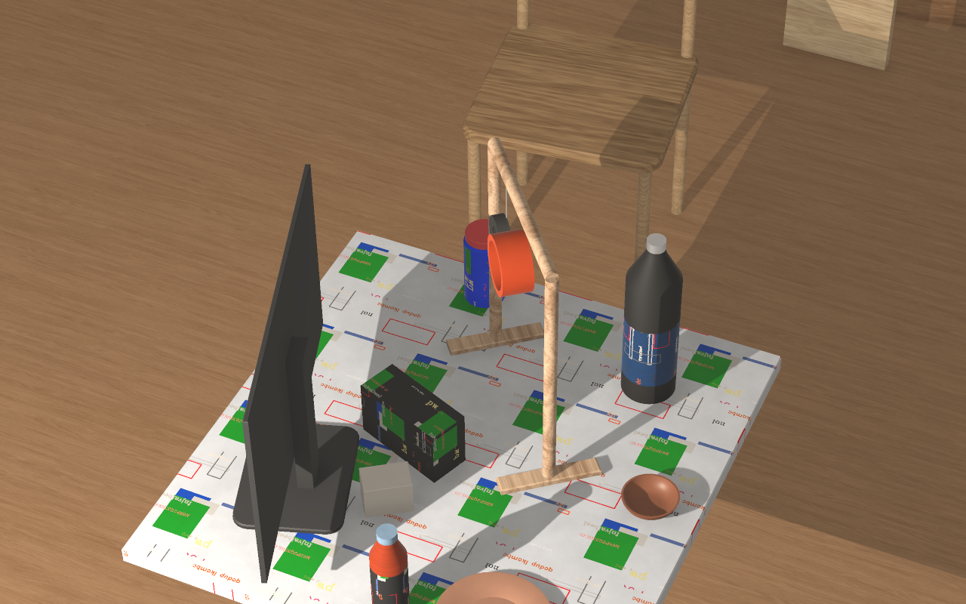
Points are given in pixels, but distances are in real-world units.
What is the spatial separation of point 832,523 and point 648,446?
3.932 feet

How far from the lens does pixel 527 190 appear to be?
5368 mm

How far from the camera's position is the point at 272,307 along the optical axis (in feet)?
10.350

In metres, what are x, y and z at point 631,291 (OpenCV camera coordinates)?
(0.227, -0.016, 3.436)

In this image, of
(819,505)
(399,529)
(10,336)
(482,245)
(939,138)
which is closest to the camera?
(399,529)

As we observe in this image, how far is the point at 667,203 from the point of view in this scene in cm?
532.9

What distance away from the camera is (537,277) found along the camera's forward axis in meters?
5.144

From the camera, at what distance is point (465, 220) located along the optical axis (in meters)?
5.290

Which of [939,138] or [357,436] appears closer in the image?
[357,436]

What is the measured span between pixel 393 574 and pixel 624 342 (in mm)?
582

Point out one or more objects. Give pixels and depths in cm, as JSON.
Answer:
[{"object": "bowl", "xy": [650, 496], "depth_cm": 342.9}, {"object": "box", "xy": [386, 489], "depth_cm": 337.3}]

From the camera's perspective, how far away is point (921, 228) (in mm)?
5255

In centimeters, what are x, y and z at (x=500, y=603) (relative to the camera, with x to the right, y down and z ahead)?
(2.6, 44.0, 327.9)

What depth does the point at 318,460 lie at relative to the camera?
11.399 ft

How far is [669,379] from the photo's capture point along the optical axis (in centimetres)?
355.5

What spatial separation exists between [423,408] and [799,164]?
2222 millimetres

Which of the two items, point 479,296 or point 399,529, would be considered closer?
point 399,529

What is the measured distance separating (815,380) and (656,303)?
5.073 ft
